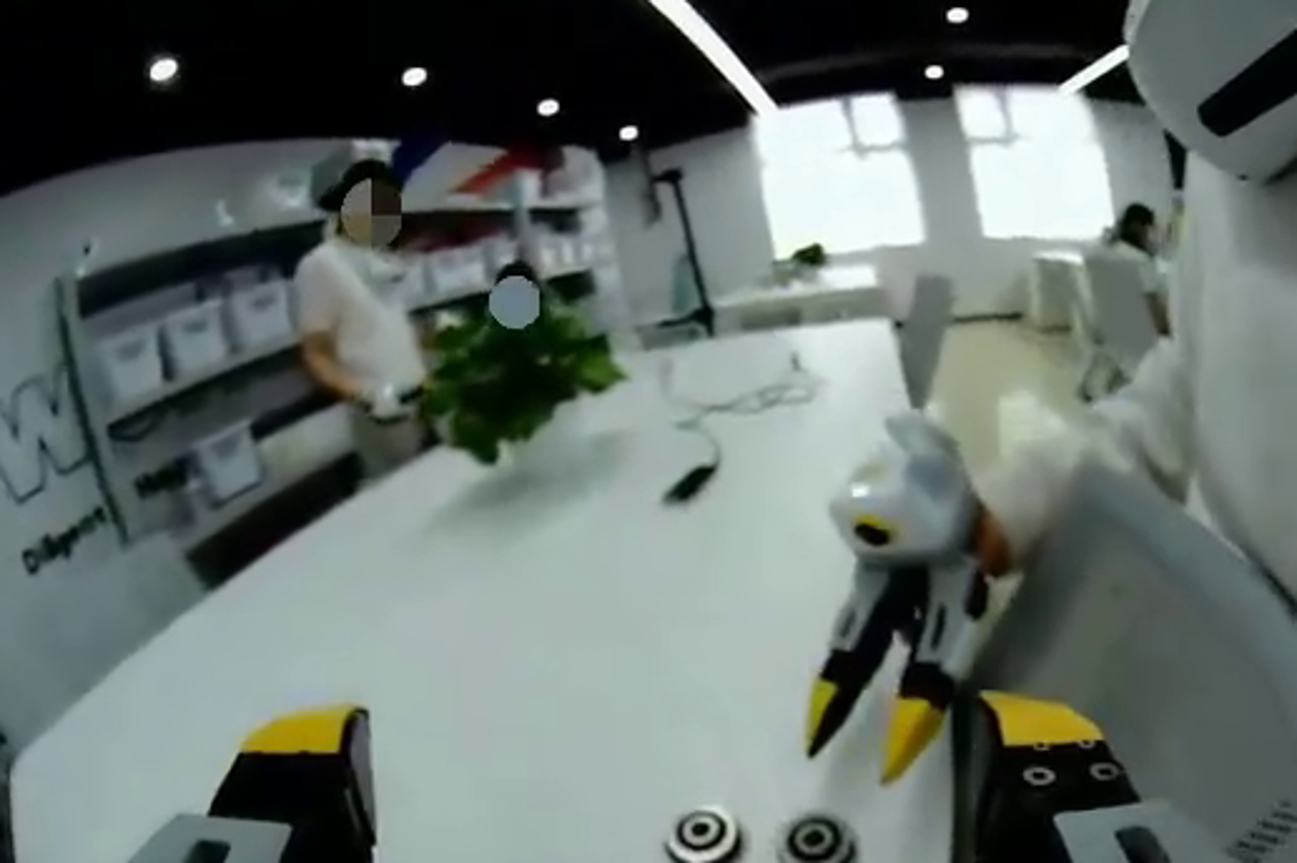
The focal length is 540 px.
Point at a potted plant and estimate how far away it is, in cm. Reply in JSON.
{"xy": [515, 375], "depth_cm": 79.4}
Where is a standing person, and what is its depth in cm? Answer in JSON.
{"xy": [365, 327], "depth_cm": 137.5}
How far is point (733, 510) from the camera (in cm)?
66.9
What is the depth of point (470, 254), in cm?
285.1
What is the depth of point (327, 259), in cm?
128.5
